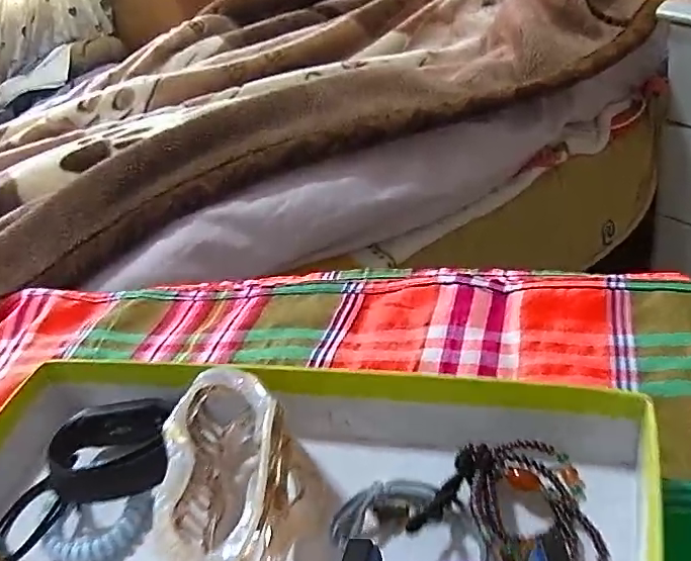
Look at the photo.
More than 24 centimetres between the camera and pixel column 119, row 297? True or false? true
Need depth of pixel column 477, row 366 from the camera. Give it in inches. 10.2 inches
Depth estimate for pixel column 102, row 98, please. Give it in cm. 104.6 centimetres
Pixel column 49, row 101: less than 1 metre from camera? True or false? false
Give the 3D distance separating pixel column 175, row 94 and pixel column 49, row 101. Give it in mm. 1166 millimetres
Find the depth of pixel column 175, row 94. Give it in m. 0.993 metres
